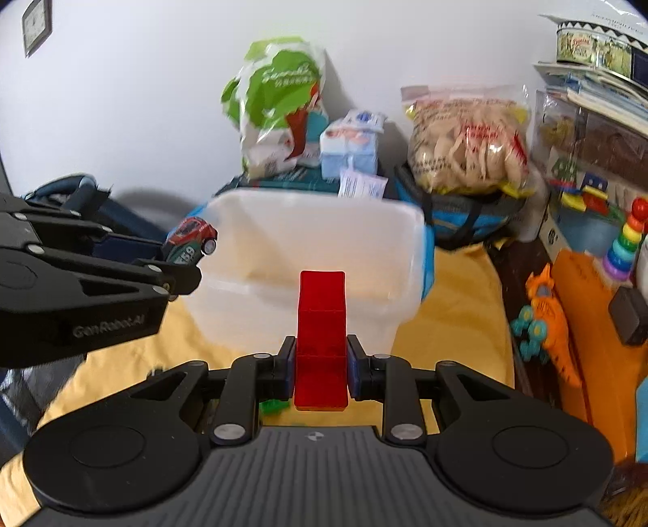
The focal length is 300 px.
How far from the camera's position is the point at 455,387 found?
0.240ft

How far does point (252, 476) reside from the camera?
4.3 centimetres

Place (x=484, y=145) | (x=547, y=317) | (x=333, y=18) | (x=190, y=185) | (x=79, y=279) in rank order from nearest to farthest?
(x=79, y=279), (x=547, y=317), (x=484, y=145), (x=333, y=18), (x=190, y=185)

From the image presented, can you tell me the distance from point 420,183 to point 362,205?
0.18m

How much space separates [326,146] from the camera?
505 millimetres

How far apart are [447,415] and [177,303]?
44.0cm

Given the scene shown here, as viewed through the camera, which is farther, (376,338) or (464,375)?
(376,338)

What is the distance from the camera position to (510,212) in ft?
1.35

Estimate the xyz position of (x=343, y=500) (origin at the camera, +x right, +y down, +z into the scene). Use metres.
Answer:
(0.004, 0.037, 0.039)

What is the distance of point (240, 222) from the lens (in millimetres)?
420

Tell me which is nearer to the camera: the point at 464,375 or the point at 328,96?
the point at 464,375

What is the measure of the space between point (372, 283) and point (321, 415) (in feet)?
0.65

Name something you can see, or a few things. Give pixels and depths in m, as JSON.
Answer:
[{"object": "long red building block", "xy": [322, 337], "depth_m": 0.133}, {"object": "yellow cloth", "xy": [454, 292], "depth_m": 0.385}]

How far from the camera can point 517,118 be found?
1.352 feet

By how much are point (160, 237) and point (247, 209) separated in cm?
46.8

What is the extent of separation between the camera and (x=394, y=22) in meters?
0.44

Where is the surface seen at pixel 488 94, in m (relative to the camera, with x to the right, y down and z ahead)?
(0.349, -0.372, 0.477)

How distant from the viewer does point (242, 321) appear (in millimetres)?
301
